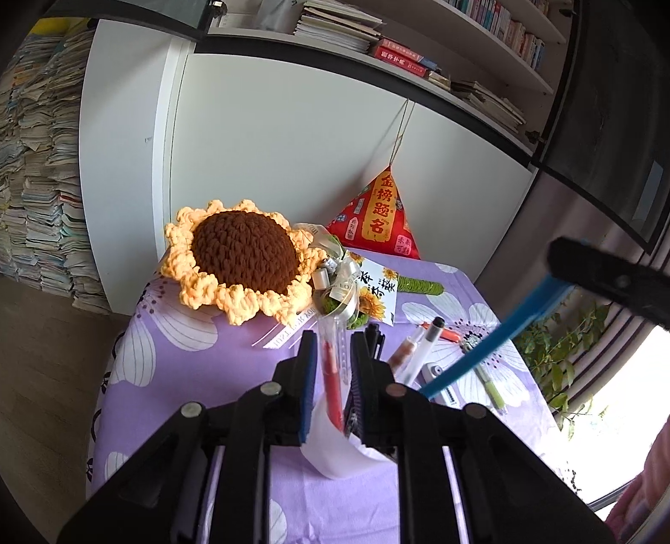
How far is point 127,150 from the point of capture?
1.230 ft

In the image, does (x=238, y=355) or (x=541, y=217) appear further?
(x=541, y=217)

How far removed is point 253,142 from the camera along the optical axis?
501 mm

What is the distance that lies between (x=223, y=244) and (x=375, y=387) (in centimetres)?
23.5

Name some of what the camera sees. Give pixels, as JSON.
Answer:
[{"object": "red pen", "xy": [331, 379]}]

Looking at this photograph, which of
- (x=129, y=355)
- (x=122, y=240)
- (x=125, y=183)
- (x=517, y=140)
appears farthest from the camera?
(x=517, y=140)

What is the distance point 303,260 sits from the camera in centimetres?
32.9

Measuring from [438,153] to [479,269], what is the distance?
1.702ft

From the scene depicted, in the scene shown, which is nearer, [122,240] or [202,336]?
[202,336]

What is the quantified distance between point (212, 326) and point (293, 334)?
9.2 centimetres

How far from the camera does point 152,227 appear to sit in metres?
0.502

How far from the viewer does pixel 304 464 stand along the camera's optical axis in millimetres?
176

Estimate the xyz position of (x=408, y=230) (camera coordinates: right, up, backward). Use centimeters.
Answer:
(15.8, 8.9, -54.2)

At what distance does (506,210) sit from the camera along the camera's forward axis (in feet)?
2.433

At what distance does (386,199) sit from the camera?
1.752ft

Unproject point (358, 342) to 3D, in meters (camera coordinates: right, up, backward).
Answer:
(0.010, -0.030, -0.109)

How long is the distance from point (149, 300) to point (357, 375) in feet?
0.910

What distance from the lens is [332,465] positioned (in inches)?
5.80
